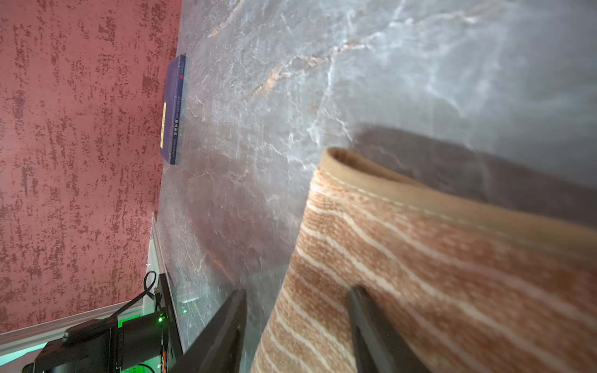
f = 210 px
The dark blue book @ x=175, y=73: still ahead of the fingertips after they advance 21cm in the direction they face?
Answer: yes
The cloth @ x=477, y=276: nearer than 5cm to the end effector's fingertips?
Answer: no
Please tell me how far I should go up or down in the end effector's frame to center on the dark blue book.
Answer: up: 8.5cm
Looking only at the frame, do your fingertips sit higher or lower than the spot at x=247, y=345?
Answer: higher
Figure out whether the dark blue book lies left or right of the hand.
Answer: left
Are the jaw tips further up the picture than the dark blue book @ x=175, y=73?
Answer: no
